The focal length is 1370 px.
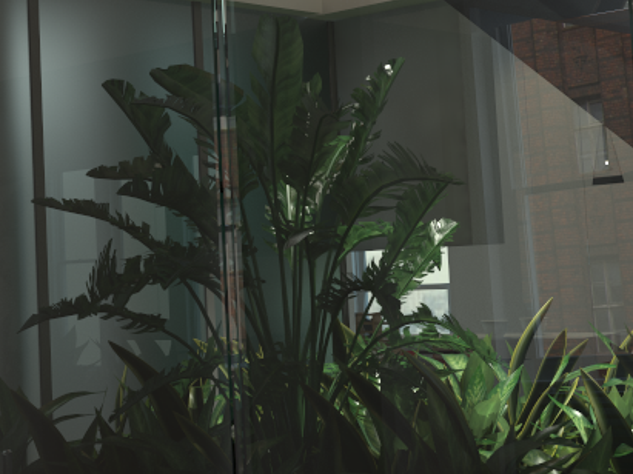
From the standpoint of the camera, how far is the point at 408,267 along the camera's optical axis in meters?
2.37

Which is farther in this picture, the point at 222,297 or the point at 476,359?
the point at 222,297

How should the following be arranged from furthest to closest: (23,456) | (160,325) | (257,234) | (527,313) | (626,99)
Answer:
(23,456), (160,325), (257,234), (527,313), (626,99)

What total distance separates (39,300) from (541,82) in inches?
54.7

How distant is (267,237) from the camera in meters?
2.60

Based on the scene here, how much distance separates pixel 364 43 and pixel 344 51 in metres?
0.05

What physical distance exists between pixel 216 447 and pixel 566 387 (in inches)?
32.2

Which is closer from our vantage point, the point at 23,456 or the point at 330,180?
the point at 330,180

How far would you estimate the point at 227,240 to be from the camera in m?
2.67

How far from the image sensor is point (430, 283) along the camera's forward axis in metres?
2.33

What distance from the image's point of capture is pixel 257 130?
8.55 ft

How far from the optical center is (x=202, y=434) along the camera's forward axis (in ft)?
8.96

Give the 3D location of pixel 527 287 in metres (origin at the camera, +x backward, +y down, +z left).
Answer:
(-2.20, 0.08, -0.34)

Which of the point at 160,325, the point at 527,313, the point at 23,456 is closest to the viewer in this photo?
the point at 527,313

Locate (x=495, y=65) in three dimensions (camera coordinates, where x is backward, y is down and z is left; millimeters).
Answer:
(-2229, -283, -295)

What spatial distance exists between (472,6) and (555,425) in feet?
2.29

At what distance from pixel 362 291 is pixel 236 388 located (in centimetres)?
38

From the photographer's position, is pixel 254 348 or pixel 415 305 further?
pixel 254 348

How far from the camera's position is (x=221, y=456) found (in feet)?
8.84

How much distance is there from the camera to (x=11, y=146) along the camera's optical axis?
3140mm

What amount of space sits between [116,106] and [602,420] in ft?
4.21

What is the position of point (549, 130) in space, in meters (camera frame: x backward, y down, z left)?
(-2.16, -0.17, -0.37)

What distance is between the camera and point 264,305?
8.54 ft
